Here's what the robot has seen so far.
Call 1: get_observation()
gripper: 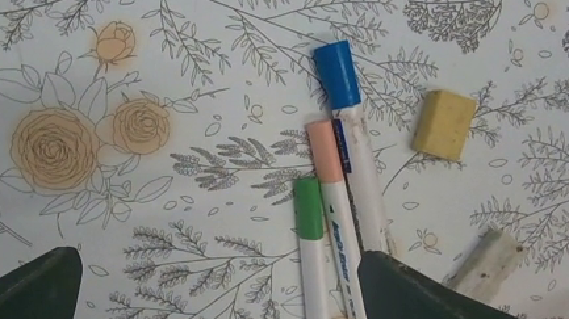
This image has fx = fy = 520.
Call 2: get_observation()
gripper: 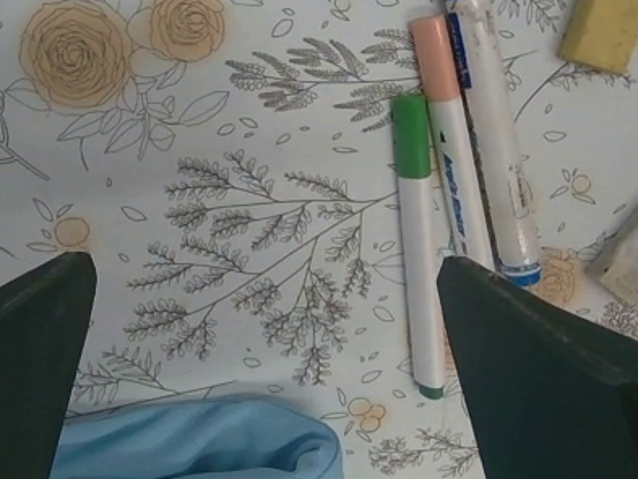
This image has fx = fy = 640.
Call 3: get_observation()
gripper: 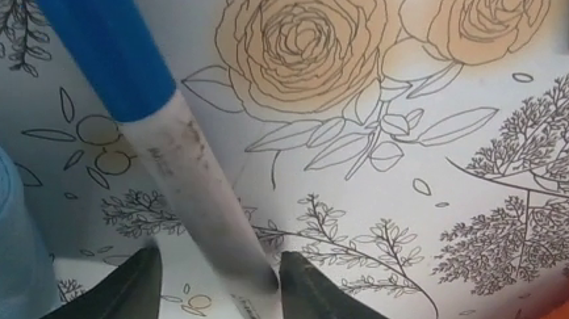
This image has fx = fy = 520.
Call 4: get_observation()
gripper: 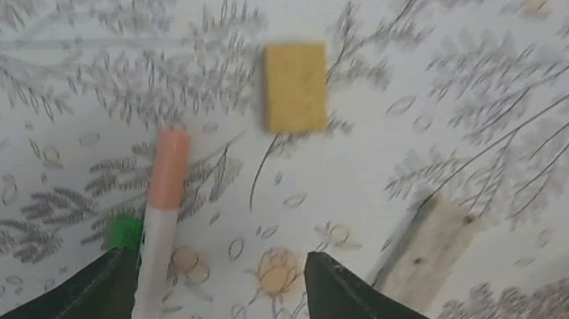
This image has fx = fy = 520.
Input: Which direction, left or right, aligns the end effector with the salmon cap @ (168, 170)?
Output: left
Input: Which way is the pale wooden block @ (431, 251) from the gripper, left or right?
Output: right
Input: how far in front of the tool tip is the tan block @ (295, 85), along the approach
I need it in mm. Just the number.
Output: 70
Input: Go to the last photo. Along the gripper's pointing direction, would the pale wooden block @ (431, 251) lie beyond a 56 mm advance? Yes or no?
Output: no
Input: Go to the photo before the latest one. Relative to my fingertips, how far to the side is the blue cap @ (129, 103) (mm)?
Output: 16 to the left
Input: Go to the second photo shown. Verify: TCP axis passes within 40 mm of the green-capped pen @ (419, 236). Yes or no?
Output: no
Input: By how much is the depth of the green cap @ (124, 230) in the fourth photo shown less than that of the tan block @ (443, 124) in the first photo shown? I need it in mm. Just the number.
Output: 52
